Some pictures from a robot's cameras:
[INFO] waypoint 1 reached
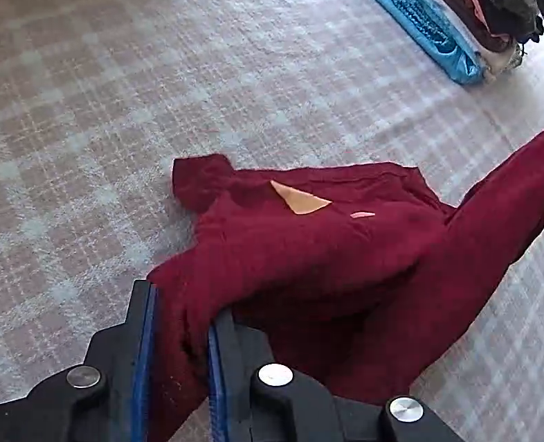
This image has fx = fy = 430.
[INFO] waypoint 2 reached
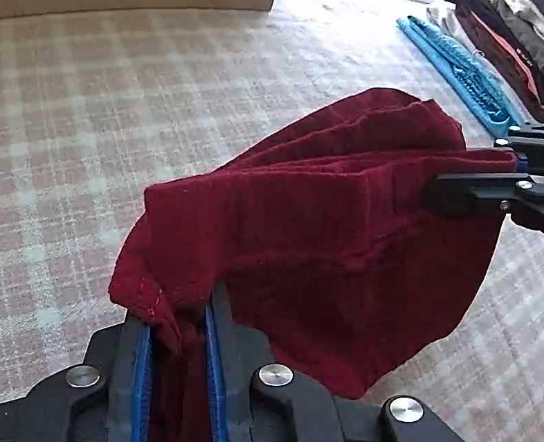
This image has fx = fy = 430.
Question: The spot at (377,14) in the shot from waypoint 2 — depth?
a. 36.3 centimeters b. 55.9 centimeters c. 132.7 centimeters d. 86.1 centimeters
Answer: b

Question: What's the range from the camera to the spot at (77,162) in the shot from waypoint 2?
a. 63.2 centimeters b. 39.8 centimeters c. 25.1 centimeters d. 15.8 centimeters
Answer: c

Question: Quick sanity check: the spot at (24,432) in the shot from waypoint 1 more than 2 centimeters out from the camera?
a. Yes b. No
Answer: a

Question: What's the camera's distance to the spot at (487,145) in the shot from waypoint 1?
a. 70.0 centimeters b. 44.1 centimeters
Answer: b

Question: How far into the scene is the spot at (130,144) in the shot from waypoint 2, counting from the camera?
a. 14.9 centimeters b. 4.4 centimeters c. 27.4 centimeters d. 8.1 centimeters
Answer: c

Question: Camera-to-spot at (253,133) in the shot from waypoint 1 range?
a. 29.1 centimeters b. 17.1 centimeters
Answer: a

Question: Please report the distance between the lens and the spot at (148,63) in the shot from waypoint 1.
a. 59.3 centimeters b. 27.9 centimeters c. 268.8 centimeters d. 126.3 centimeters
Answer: b

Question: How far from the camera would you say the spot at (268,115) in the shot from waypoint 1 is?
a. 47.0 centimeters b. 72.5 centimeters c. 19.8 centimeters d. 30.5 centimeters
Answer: d

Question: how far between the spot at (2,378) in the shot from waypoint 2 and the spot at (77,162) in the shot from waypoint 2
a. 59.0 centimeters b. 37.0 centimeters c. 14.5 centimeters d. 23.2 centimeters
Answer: c

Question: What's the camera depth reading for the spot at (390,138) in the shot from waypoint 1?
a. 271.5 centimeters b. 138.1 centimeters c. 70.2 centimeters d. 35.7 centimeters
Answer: d

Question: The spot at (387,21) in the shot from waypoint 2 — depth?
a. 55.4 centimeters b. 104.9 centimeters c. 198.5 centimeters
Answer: a

